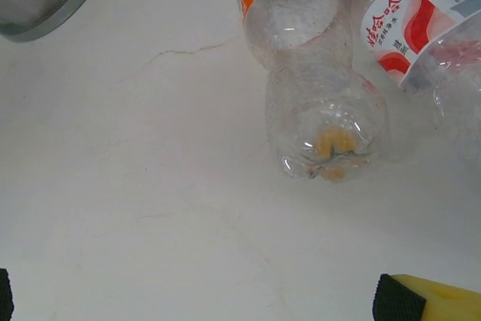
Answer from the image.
Which sideways direction is away from the orange-labelled bottle seen at (294, 42) for the gripper, left or right?
left
Which side of the frame must the red-and-white labelled bottle seen at (418, 13) be shifted toward so it is in line with the gripper?
left
So the gripper's too close to the red-and-white labelled bottle seen at (418, 13) — which way should it move in the image, up or down?
down
